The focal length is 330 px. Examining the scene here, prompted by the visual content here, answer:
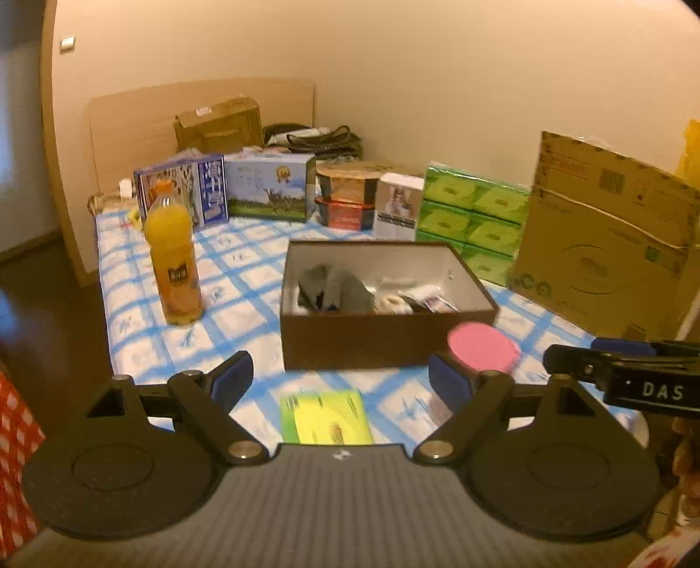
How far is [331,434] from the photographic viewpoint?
0.320m

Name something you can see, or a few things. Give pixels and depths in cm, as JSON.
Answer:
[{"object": "open brown box", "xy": [385, 337], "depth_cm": 47.2}, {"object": "pink-lidded tub", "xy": [484, 348], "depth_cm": 37.5}, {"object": "big cardboard box", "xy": [613, 236], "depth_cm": 48.9}, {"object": "yellow-green soft pack", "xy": [326, 417], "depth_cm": 33.9}, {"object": "orange juice bottle", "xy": [173, 262], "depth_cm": 51.7}]

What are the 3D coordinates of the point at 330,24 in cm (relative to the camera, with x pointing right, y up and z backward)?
(-6.4, 150.7, -152.5)

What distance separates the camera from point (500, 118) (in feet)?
3.557

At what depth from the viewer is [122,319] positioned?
0.567 meters

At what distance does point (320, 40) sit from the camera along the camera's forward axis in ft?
5.381

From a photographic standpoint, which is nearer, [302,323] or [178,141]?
[302,323]

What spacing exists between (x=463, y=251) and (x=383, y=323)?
16.93 inches

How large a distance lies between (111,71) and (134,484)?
6.001ft

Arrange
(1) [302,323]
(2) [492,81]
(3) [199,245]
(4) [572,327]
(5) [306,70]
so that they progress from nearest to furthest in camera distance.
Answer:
(1) [302,323] < (4) [572,327] < (3) [199,245] < (2) [492,81] < (5) [306,70]

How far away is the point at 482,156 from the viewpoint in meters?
1.217

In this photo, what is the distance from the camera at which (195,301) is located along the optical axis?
1.900ft

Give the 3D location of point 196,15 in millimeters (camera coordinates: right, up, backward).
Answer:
(-769, 1389, -1185)

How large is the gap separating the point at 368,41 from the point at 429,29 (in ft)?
1.305

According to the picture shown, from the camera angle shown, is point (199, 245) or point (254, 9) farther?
point (254, 9)

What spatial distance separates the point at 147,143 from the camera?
132.9 cm

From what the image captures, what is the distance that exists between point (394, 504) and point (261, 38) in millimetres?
2075

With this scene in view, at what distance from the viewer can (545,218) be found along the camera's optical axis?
2.022ft
